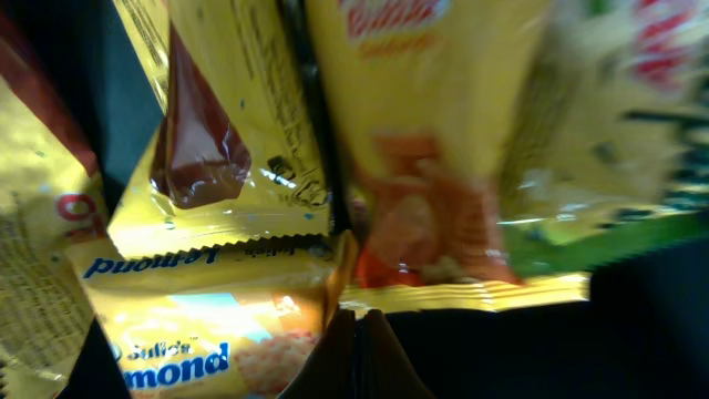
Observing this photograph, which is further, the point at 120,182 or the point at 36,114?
the point at 120,182

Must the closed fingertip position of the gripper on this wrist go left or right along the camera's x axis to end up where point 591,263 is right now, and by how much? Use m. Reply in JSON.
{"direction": "right", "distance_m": 0.053}

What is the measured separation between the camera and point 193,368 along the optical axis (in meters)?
0.088

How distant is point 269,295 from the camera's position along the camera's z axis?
8.5cm

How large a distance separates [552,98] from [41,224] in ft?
0.393

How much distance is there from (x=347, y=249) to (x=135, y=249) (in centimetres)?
4.9

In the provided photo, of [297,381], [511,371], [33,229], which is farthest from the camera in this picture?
[511,371]

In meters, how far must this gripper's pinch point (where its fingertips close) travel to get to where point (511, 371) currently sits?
0.059

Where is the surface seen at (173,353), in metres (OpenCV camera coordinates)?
(-0.045, 0.037, 0.087)

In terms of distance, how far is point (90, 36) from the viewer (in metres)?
0.084

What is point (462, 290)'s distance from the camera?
0.282 ft

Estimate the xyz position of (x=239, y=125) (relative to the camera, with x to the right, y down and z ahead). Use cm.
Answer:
(-2.1, -1.3, 6.5)

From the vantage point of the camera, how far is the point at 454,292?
86 millimetres

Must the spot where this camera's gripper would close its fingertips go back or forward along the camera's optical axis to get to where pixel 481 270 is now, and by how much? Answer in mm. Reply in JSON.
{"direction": "back", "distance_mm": 22}

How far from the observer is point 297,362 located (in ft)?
0.299

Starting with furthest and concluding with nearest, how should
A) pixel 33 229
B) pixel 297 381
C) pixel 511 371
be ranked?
1. pixel 511 371
2. pixel 33 229
3. pixel 297 381

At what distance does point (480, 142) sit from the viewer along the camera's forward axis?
2.38 inches

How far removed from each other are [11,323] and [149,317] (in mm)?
27

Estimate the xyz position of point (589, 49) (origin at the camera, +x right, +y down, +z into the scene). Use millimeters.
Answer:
(47, -30, 71)

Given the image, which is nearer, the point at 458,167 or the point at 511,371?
the point at 458,167

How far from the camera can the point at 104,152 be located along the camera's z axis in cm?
9.4

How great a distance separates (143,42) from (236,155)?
39mm

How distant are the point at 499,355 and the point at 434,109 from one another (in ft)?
0.304

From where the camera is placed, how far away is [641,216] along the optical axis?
7.1cm

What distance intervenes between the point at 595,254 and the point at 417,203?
4.2 cm

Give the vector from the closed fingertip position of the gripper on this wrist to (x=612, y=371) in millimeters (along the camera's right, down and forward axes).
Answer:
(82, 21, 18)
